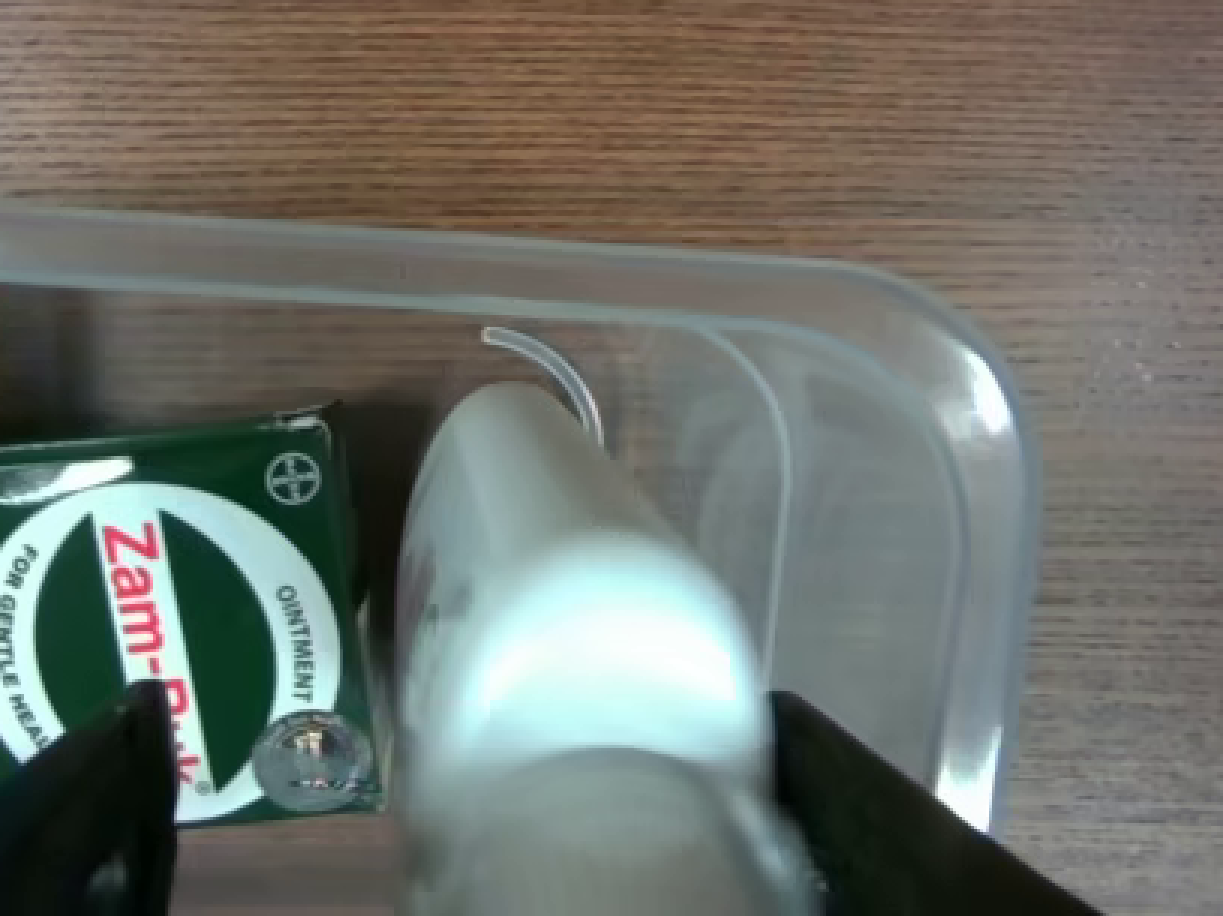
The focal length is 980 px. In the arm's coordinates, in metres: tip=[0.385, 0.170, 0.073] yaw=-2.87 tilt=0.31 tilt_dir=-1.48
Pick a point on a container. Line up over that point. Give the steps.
Container: pixel (812, 424)
Going straight down, the gripper lands at: (478, 729)
Gap right in the picture ≈ 0.066 m
Gap up in the picture ≈ 0.014 m
Picture right, in the arm's axes = (cos(yaw), sin(yaw)) = (cos(-2.87), sin(-2.87)) = (-0.963, -0.268)
Picture up, in the arm's axes = (-sin(yaw), cos(yaw)) = (0.268, -0.963)
Move = gap right × picture right + gap up × picture up = 0.066 × (-0.963, -0.268) + 0.014 × (0.268, -0.963) = (-0.060, -0.031) m
Target = tip + move = (0.385, 0.170) + (-0.060, -0.031) = (0.325, 0.139) m
Distance to move = √((-0.060)² + (-0.031)²) = 0.068 m
Lined up already (within 0.02 m)? 0.068 ≥ 0.02, so no
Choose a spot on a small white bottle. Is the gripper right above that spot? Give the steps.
Small white bottle: pixel (581, 674)
Going straight down, the gripper lands at: (478, 729)
Gap right in the picture ≈ 0.008 m
Gap up in the picture ≈ 0.013 m
Picture right, in the arm's axes = (cos(yaw), sin(yaw)) = (cos(-2.87), sin(-2.87)) = (-0.963, -0.268)
Picture up, in the arm's axes = (-sin(yaw), cos(yaw)) = (0.268, -0.963)
Move = gap right × picture right + gap up × picture up = 0.008 × (-0.963, -0.268) + 0.013 × (0.268, -0.963) = (-0.004, -0.015) m
Target = tip + move = (0.385, 0.170) + (-0.004, -0.015) = (0.381, 0.155) m
Distance to move = √((-0.004)² + (-0.015)²) = 0.016 m
Lined up (within 0.02 m)? 0.016 < 0.02, so yes
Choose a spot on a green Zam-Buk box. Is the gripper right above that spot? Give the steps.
Green Zam-Buk box: pixel (139, 554)
Going straight down, the gripper lands at: (478, 729)
Gap right in the picture ≈ -0.047 m
Gap up in the picture ≈ 0.002 m
Picture right, in the arm's axes = (cos(yaw), sin(yaw)) = (cos(-2.87), sin(-2.87)) = (-0.963, -0.268)
Picture up, in the arm's axes = (-sin(yaw), cos(yaw)) = (0.268, -0.963)
Move = gap right × picture right + gap up × picture up = -0.047 × (-0.963, -0.268) + 0.002 × (0.268, -0.963) = (0.046, 0.011) m
Target = tip + move = (0.385, 0.170) + (0.046, 0.011) = (0.431, 0.181) m
Distance to move = √(0.046² + 0.011²) = 0.047 m
Lined up (within 0.02 m)? 0.047 ≥ 0.02, so no
